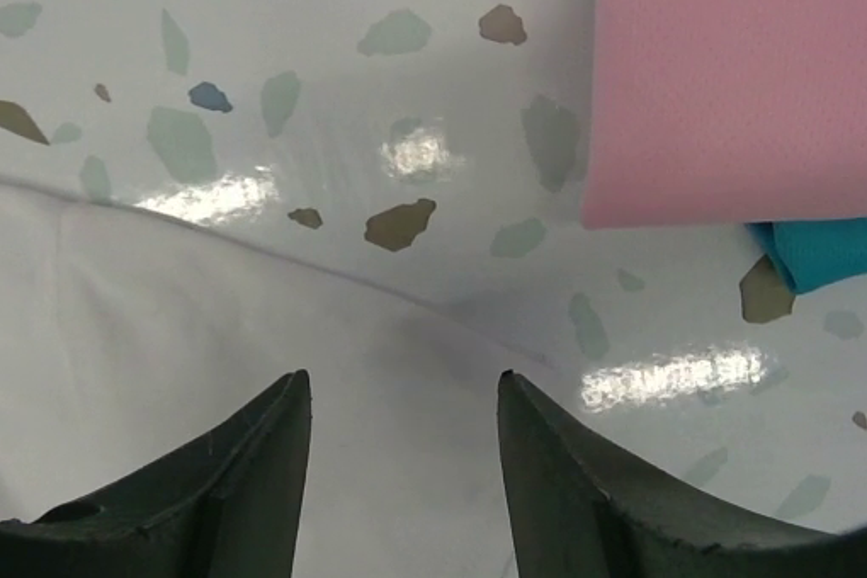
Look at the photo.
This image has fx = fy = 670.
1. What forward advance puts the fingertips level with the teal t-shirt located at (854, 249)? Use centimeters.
2
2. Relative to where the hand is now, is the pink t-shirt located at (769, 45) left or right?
right
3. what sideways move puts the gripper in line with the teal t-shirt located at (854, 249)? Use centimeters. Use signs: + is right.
+10
